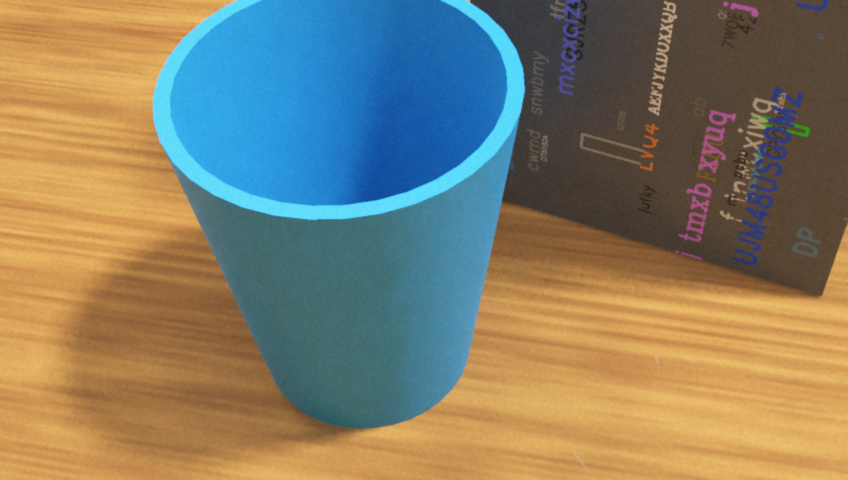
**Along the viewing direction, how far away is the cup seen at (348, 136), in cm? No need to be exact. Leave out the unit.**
25

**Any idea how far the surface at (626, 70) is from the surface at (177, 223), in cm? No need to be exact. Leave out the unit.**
12

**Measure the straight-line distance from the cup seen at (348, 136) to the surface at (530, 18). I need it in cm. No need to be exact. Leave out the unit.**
5

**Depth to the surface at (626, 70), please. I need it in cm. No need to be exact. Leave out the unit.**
25

